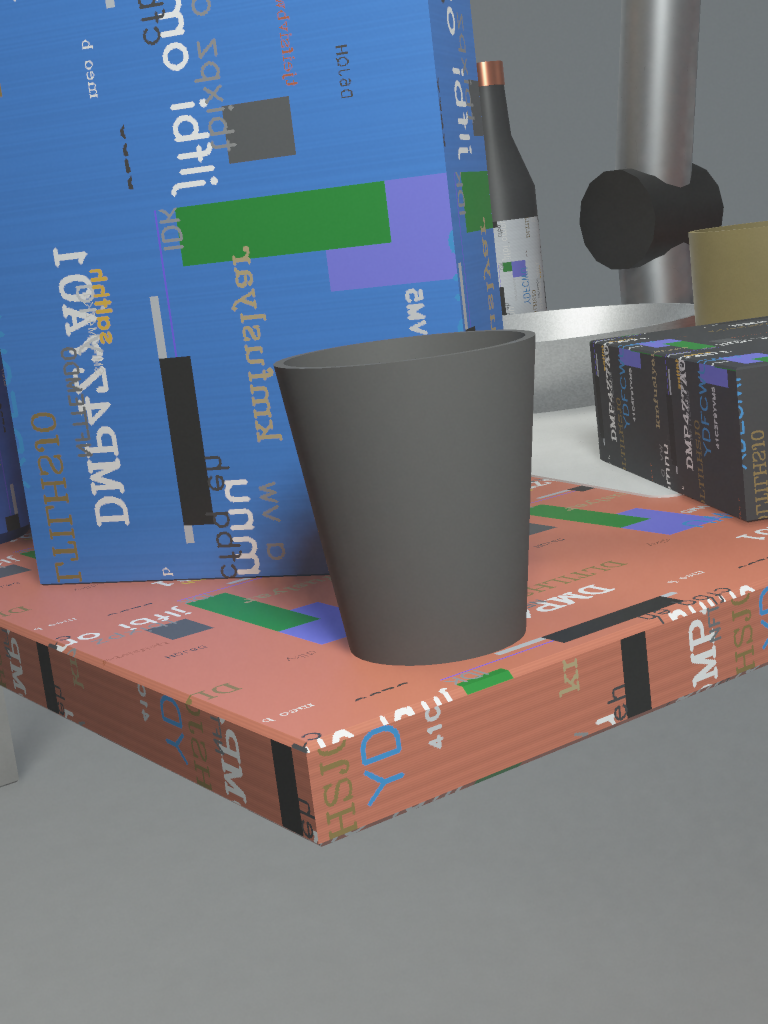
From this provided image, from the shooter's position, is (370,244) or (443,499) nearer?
(443,499)

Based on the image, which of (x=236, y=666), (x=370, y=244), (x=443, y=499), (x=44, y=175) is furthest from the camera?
(x=44, y=175)

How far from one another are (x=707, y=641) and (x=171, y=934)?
1.846 meters

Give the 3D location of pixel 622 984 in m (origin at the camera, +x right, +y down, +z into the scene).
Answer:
(0.305, 0.604, 1.879)

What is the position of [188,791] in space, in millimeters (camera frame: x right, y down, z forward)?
(-361, 516, 2715)

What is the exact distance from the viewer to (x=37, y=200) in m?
0.556

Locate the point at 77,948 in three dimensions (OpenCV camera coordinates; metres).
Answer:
(-0.450, 0.640, 2.155)

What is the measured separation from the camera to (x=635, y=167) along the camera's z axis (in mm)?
1093

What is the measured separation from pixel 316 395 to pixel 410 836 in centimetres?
206.8

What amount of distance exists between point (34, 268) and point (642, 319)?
1.894 ft

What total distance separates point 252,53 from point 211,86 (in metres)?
0.019

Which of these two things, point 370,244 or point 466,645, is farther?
point 370,244

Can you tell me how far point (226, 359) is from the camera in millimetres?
546

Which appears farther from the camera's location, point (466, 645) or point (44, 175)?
point (44, 175)

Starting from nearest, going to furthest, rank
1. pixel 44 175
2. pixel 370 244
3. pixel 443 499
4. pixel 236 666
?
pixel 443 499
pixel 236 666
pixel 370 244
pixel 44 175

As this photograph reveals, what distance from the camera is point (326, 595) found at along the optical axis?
524 millimetres

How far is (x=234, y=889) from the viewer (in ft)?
7.502

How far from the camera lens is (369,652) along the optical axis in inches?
17.23

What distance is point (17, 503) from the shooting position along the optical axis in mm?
694

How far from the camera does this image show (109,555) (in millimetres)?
581

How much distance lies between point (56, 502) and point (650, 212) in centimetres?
62.8

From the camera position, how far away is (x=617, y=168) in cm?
111.1

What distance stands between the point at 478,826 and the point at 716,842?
38.9cm
